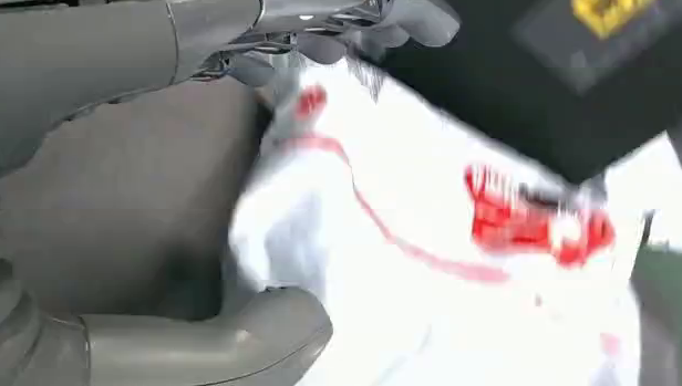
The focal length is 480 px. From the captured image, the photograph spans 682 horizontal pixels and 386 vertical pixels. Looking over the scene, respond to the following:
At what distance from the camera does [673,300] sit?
38.1 cm

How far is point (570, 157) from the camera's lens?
11.00 inches

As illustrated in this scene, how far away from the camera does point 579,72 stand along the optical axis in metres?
0.248

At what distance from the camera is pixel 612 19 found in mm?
227

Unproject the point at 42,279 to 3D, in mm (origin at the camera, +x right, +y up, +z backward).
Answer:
(-92, -27, -143)

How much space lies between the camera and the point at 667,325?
0.347 m

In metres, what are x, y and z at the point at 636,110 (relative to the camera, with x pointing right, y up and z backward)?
(0.150, 0.042, -0.250)

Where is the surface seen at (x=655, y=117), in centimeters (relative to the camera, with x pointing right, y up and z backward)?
(15.9, 3.8, -24.9)

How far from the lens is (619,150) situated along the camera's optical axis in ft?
0.876

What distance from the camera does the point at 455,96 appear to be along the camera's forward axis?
28.1cm

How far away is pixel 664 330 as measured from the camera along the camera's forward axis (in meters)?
0.339

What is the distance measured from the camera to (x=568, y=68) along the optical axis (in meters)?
0.248
